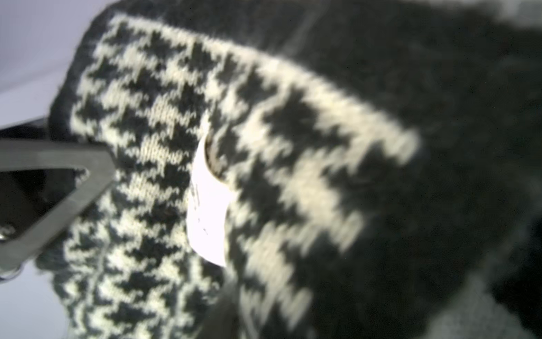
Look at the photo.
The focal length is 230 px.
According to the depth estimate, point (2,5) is 0.39 m from the camera.
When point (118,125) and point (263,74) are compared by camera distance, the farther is point (118,125).
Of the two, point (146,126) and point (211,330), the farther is point (146,126).
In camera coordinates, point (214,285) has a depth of 0.13 m.
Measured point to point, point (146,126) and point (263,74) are 0.07 m apart.
